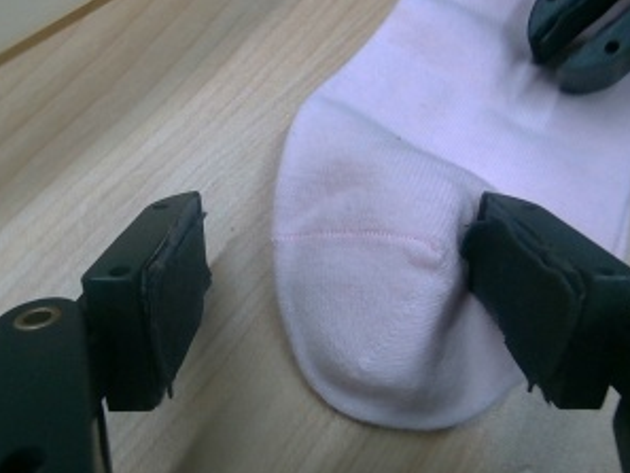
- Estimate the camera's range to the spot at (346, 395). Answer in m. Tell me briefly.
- Somewhere near 0.092 m.
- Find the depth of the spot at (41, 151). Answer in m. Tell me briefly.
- Depth: 0.117 m.
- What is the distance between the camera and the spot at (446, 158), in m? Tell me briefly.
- Estimated at 0.107 m.
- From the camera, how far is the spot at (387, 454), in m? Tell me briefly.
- I'd say 0.093 m.
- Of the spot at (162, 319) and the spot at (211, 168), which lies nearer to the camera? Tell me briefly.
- That would be the spot at (162, 319).
